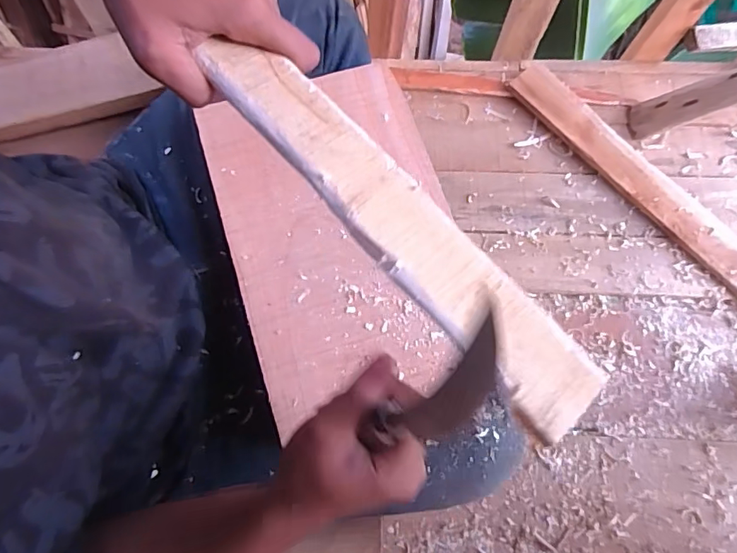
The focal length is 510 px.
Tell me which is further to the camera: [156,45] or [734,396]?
[734,396]

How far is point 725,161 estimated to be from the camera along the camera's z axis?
729 mm

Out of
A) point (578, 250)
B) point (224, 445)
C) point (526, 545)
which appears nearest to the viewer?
point (224, 445)

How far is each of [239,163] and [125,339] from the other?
7.57 inches

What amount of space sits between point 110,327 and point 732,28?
0.85 meters

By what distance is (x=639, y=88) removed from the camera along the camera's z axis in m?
0.76

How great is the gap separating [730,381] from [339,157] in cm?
64.0

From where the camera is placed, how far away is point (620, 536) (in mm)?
588

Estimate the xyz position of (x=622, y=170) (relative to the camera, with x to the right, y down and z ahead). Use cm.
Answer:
(35.3, -14.8, 70.4)

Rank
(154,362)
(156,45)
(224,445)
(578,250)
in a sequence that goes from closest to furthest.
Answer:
1. (156,45)
2. (154,362)
3. (224,445)
4. (578,250)

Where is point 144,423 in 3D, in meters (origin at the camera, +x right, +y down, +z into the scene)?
(-0.186, 0.122, 0.419)

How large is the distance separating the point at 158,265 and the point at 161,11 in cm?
25.3

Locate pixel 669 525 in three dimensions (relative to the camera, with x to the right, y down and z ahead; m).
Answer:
(0.352, 0.291, 0.593)

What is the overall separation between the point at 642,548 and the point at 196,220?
61.8cm

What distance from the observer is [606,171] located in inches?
27.91

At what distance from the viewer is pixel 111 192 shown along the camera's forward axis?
491mm

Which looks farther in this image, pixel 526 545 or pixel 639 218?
pixel 639 218

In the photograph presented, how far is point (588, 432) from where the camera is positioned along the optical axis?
2.054 ft

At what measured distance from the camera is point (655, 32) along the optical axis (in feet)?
2.40

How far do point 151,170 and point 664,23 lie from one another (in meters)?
0.71

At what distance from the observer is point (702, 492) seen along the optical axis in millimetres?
602

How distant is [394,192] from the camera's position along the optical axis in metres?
0.26

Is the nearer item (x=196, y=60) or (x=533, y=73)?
(x=196, y=60)
